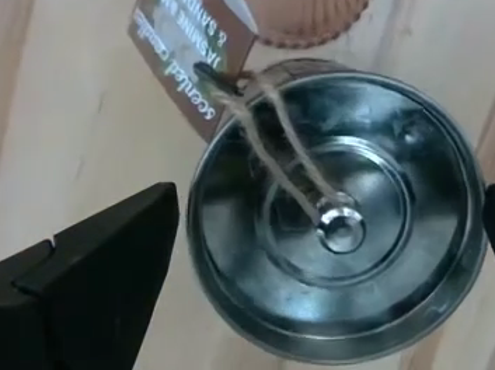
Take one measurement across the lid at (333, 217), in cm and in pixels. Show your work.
Physical size ≈ 7.0 cm
Opposite edges: (188, 225), (480, 210)
Size in pixels = √((480 − 188)² + (225 − 210)²) = 292 px
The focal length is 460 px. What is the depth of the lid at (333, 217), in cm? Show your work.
Depth = focal length × physical size ÷ size in pixels = 460 × 7.0 ÷ 292 = 11.0 cm
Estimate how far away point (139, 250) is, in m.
0.085
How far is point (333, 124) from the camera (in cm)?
10.5
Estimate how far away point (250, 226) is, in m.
0.107
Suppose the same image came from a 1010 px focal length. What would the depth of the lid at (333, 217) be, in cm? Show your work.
Depth = focal length × physical size ÷ size in pixels = 1010 × 7.0 ÷ 292 = 24.2 cm
